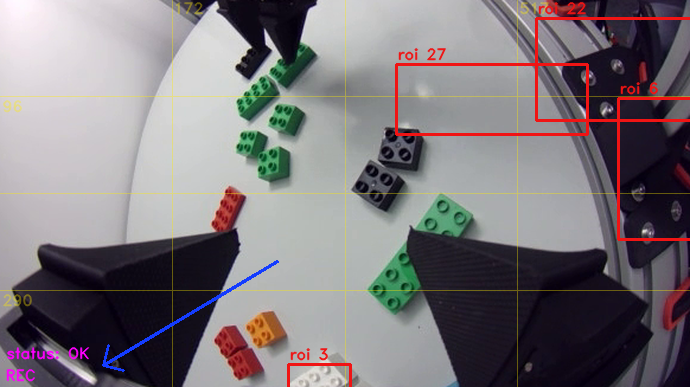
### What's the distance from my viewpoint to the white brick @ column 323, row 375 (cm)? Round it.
20 centimetres

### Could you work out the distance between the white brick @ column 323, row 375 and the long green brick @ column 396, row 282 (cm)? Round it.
11 centimetres

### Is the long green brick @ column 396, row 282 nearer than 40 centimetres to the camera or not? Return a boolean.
true

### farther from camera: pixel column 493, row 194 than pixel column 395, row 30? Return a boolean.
false

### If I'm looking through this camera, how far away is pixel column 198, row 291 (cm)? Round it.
8 centimetres

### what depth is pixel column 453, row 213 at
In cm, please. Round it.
18 centimetres

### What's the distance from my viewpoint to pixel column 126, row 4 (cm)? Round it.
57 centimetres

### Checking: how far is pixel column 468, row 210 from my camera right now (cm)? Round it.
20 centimetres

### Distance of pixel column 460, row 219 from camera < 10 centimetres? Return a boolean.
false

